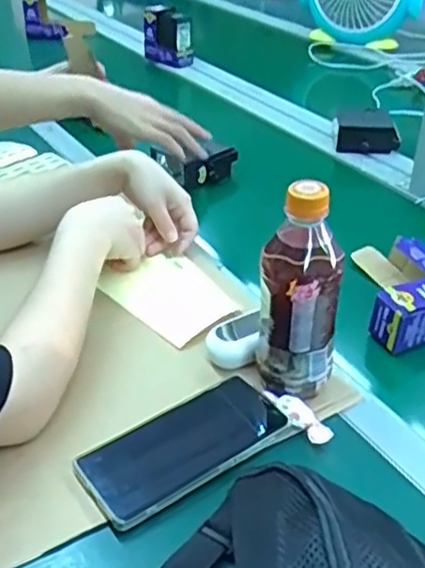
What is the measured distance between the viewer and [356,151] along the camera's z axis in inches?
39.37

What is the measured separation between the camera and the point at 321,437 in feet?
1.760

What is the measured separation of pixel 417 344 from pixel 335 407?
12.4 cm

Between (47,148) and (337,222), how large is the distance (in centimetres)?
44.6

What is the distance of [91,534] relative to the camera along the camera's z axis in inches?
18.47

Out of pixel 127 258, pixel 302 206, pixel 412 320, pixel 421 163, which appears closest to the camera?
pixel 302 206

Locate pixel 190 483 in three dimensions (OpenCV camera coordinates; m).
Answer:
(-0.016, 0.149, 0.499)

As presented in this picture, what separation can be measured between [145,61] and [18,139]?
1.658ft

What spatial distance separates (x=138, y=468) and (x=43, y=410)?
0.092m

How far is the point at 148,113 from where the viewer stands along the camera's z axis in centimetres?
83.9

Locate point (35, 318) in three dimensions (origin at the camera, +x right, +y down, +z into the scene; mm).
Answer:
(-141, 28, 531)

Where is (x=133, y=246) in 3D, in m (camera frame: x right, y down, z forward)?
(-0.081, -0.039, 0.693)

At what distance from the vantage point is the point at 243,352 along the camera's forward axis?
0.595 meters

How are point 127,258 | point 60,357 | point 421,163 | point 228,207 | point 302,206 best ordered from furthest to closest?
1. point 228,207
2. point 421,163
3. point 127,258
4. point 60,357
5. point 302,206

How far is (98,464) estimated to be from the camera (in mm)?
506

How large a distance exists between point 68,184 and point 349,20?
0.945 meters

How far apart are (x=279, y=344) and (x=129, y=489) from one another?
0.532 feet

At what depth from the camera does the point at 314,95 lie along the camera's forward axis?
1501mm

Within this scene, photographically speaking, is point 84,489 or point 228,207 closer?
point 84,489

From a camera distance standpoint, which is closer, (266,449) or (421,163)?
(266,449)

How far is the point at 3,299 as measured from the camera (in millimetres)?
723

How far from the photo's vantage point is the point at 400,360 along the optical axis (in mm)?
666

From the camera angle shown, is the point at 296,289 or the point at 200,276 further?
the point at 200,276
